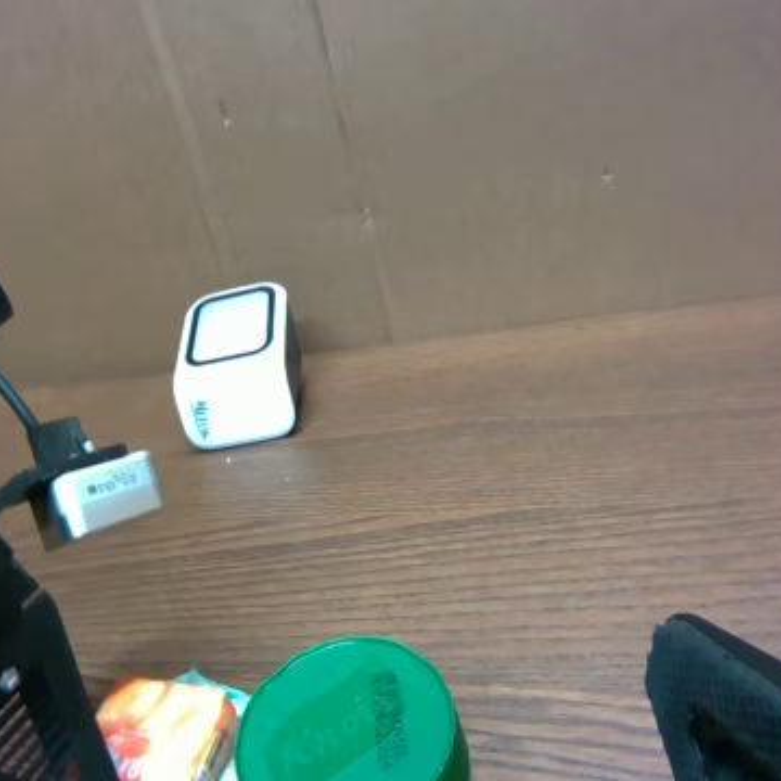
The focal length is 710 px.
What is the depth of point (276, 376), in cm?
51.7
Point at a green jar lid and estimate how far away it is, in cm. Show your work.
Location: (350, 719)
Opposite edges: (248, 709), (454, 709)
Size in the image = 454 − 248 = 206 px
True size ≈ 6.2 cm
Depth = focal length × true size / size in the image = 710 × 6.2 / 206 = 21.4 cm
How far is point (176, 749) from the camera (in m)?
0.246
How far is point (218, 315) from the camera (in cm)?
57.7
